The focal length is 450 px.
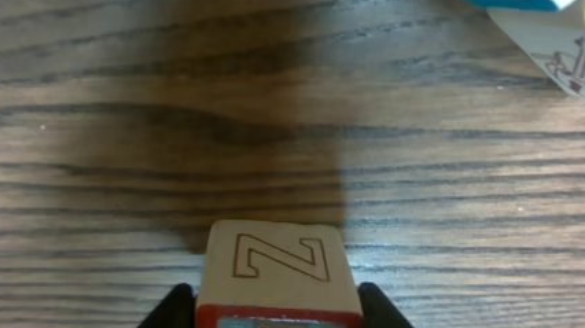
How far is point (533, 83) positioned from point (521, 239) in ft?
0.126

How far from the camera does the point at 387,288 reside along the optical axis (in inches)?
4.49

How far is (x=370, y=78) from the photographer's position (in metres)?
0.094

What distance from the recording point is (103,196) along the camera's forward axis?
0.101m

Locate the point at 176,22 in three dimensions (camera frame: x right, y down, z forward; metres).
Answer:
(-0.023, -0.029, 0.088)

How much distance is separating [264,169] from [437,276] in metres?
0.052

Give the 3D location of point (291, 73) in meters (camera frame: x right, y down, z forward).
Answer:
(0.000, -0.019, 0.093)

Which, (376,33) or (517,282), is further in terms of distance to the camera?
(517,282)

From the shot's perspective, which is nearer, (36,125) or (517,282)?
(36,125)

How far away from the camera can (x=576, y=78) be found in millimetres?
83

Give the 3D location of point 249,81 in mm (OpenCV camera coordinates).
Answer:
(-9, -17, 93)

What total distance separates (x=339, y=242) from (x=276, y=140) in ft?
0.087

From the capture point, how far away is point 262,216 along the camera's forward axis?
105 mm

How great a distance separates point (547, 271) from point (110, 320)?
0.111 metres

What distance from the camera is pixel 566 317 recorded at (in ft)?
0.394

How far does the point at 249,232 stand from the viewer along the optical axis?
100 mm

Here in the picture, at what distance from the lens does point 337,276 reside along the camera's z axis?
0.291 feet

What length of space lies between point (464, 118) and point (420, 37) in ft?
0.068

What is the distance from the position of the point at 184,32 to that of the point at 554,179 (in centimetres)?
8.9

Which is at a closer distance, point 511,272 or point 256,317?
point 256,317

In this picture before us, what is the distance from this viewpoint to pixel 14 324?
0.113 meters
